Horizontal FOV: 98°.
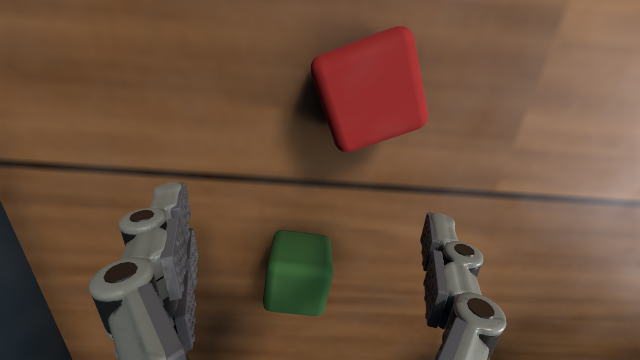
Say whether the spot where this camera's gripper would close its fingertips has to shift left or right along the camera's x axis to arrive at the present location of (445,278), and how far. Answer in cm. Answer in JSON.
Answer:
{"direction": "right", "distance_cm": 5.0}

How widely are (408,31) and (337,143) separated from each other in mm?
71

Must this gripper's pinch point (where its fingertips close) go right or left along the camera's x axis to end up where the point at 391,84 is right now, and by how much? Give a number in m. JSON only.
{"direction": "right", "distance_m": 0.045}

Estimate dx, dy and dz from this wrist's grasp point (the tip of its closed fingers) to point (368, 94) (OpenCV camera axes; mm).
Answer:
(33, -71, 13)

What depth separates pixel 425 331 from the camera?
0.33m

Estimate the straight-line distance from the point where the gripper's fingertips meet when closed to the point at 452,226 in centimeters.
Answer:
6.9

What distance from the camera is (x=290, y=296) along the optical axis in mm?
228

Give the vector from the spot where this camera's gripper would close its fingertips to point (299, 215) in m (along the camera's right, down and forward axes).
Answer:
(-0.014, 0.011, 0.116)

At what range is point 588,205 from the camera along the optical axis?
0.864 ft

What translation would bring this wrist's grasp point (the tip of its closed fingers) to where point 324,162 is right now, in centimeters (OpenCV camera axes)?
(0.9, -3.8, 9.4)

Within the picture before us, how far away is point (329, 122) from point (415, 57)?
0.193 ft

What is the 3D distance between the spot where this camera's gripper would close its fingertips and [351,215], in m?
0.12

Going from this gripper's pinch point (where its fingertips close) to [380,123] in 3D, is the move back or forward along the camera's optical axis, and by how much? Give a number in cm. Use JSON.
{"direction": "forward", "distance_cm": 2.1}

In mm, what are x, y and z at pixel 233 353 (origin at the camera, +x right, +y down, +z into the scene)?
(-106, 213, 341)

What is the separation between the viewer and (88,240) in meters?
0.27

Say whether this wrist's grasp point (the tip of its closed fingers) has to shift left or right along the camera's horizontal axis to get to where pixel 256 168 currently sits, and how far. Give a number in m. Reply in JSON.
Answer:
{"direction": "left", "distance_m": 0.050}

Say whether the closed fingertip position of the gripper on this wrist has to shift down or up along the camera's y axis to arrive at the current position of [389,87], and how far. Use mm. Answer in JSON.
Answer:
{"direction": "up", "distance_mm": 75}

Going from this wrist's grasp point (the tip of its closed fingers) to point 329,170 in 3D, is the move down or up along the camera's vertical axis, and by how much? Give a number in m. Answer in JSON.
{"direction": "up", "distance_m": 0.031}

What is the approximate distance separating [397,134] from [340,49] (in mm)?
60

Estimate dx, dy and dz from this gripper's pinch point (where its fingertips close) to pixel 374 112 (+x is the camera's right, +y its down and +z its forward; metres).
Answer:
(0.037, -0.062, 0.018)
